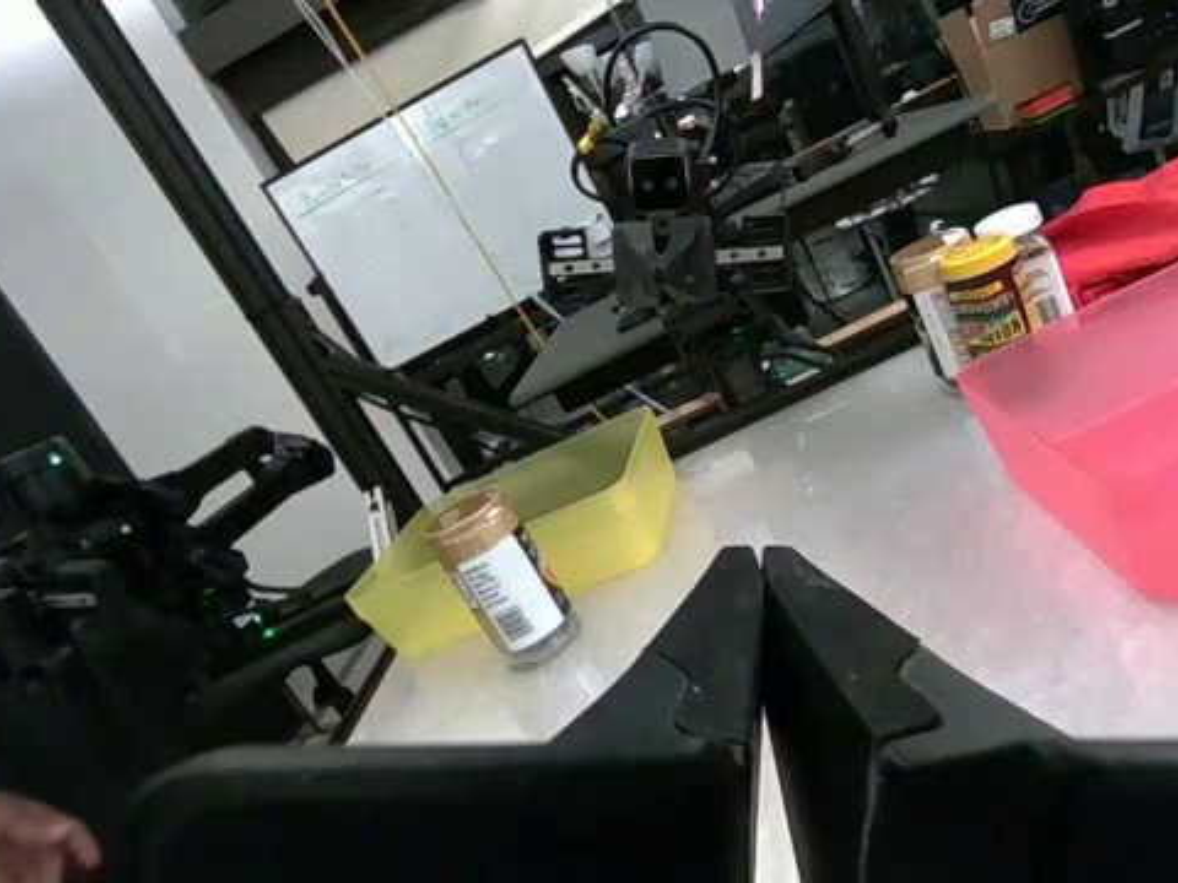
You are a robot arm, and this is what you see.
If you stood where the camera is, facing the same way, which way, right or left, would you turn your head to look straight at the lid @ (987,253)?
=> right
If the photo is trimmed a little at a time from the top, which of the lid or the tan-lidded spice jar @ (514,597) gets cut off first?
=> the lid
If the lid were nudged slightly to the right in the image, would the gap between it and the tan-lidded spice jar in the photo shrink?
=> no
If the image were displayed upside down on a monitor, which of the lid or the tan-lidded spice jar would a viewer see further up the screen?
=> the tan-lidded spice jar
